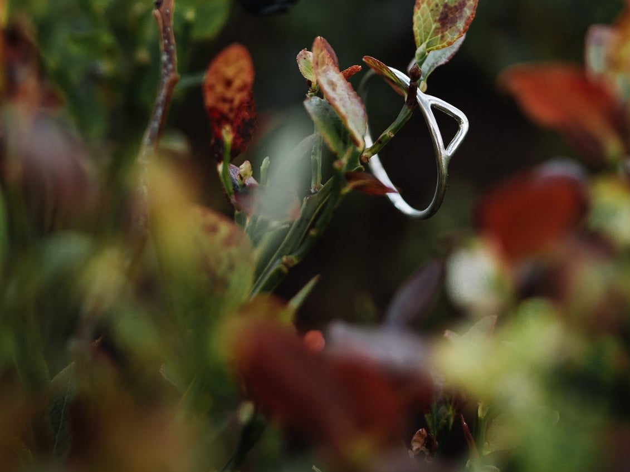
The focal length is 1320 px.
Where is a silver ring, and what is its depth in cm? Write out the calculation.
Location: (436, 147)
Opposite edges: (410, 217), (435, 96)
Apparent size = √((435 - 410)² + (217 - 96)²) = 124 px
Physical size ≈ 1.6 cm
Depth = focal length · physical size / apparent size = 1320 · 1.6 / 124 = 17.0 cm
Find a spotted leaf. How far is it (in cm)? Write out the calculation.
Location: (230, 99)
Opposite edges: (231, 153), (233, 43)
Apparent size = √((233 - 231)² + (153 - 43)²) = 110 px
Physical size ≈ 1.6 cm
Depth = focal length · physical size / apparent size = 1320 · 1.6 / 110 = 19.2 cm
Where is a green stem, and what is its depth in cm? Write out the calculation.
Location: (301, 235)
Opposite edges: (253, 295), (341, 178)
Apparent size = √((341 - 253)² + (295 - 178)²) = 146 px
Physical size ≈ 2.0 cm
Depth = focal length · physical size / apparent size = 1320 · 2.0 / 146 = 18.1 cm
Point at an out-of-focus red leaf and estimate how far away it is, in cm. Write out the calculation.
Location: (324, 387)
Opposite edges: (232, 351), (404, 421)
Apparent size = √((404 - 232)² + (421 - 351)²) = 186 px
Physical size ≈ 2.1 cm
Depth = focal length · physical size / apparent size = 1320 · 2.1 / 186 = 14.9 cm
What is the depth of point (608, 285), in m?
0.20
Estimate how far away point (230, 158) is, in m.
0.19
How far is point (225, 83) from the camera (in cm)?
18.8
